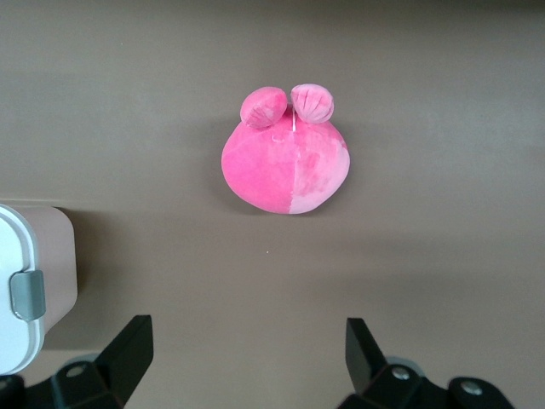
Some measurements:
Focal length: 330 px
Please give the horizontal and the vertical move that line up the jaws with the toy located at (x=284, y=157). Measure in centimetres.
2.6 centimetres right, then 9.1 centimetres up.
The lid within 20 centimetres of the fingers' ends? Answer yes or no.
No.
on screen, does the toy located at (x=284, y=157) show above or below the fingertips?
Above.
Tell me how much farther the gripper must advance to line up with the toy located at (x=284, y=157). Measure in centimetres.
26.9 centimetres.
